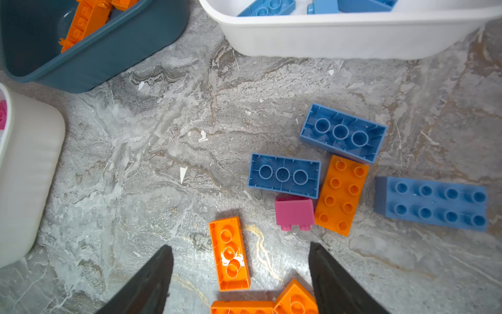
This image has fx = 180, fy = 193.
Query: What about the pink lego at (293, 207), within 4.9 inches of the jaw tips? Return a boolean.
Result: True
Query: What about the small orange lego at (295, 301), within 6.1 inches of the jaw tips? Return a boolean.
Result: True
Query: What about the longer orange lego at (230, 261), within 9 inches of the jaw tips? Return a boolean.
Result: True
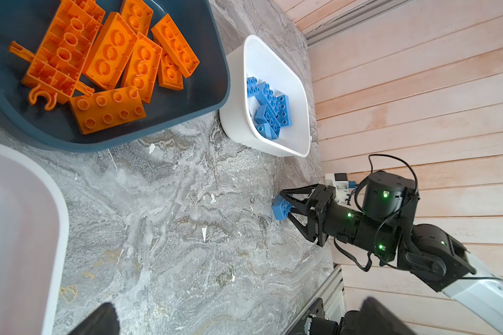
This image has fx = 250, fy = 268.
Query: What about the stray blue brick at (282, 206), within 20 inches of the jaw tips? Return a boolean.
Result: True
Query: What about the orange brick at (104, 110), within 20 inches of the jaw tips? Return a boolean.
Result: True
